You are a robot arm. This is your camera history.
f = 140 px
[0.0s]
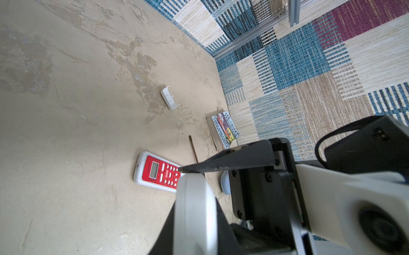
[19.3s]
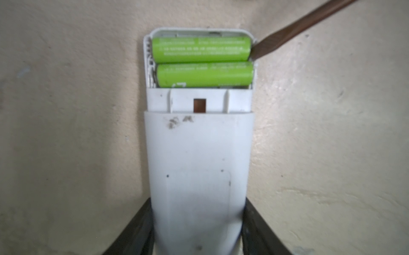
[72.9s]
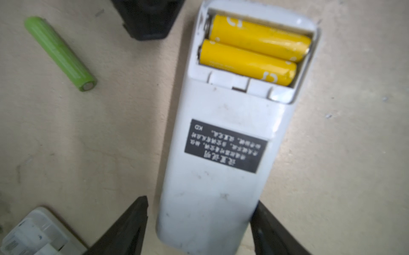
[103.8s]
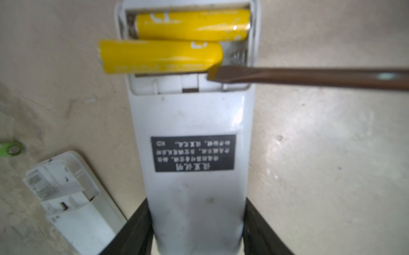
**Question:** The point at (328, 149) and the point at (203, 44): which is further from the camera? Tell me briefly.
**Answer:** The point at (328, 149) is further away.

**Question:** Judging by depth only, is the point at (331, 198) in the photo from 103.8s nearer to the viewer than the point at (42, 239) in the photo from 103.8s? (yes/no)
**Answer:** yes

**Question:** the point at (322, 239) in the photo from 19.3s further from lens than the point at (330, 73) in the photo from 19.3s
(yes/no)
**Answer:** yes

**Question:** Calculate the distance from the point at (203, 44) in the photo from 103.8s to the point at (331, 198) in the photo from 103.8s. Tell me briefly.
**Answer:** About 0.106 meters, straight-line.

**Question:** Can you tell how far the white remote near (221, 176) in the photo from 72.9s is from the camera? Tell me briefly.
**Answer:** Roughly 0.071 meters.

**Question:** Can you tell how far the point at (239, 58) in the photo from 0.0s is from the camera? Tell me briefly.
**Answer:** It's 0.775 meters away.

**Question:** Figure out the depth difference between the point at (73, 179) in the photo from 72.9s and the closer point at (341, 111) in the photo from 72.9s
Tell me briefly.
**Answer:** 0.027 meters more distance.

